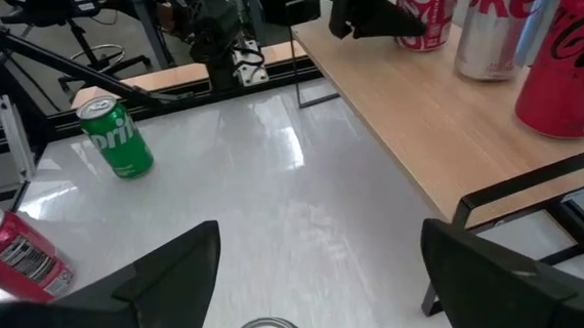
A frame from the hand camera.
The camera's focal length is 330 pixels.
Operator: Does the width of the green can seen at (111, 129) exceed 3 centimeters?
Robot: Yes.
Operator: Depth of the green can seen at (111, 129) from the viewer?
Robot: 47.4 centimeters.
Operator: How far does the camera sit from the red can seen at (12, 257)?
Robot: 34.8 centimeters.
